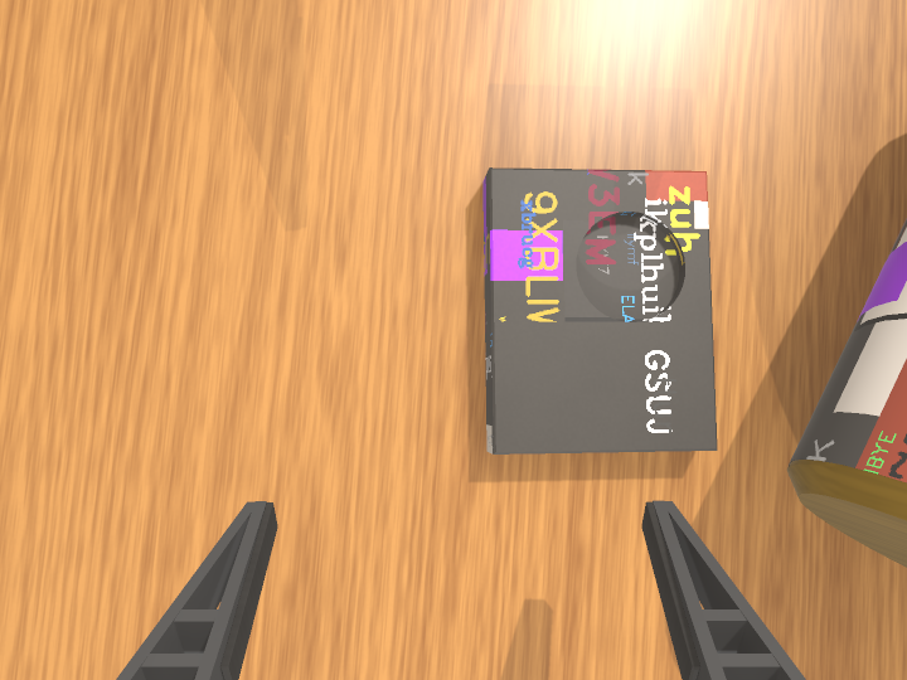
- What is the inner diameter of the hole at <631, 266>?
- about 2.4 centimeters
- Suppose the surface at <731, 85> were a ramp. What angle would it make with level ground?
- about 0 deg
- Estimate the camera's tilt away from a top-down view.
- about 7 deg
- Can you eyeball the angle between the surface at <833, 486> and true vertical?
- about 3 deg
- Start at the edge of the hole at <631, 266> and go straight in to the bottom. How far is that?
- about 0.4 centimeters
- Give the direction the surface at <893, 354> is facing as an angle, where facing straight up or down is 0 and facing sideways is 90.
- about 80 deg
